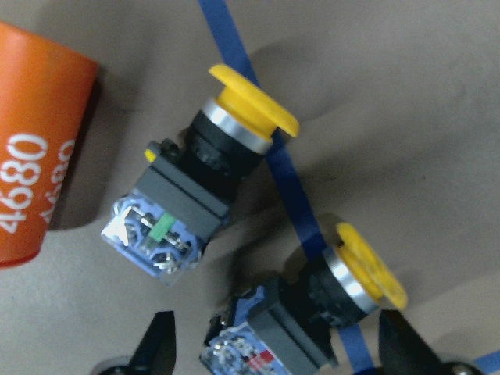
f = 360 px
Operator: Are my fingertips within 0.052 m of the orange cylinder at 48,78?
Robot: Nope.
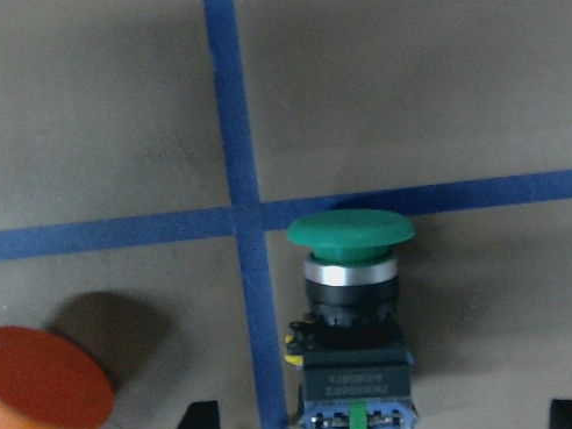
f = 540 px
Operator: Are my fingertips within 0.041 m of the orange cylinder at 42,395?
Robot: Nope.
